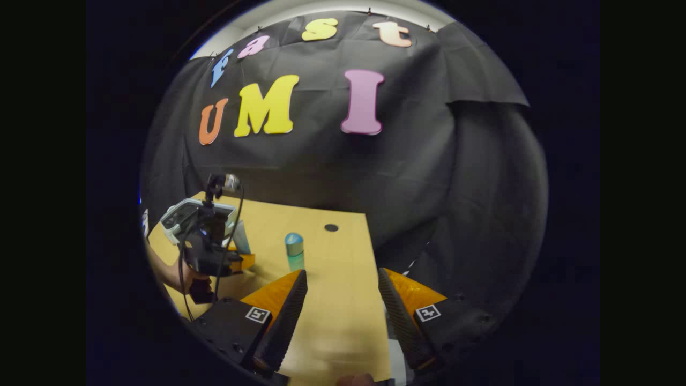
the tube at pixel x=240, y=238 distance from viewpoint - 36 cm
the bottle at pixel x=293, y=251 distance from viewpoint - 36 cm
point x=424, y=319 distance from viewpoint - 6 cm
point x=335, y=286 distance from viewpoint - 42 cm
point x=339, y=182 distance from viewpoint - 81 cm
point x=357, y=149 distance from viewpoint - 73 cm
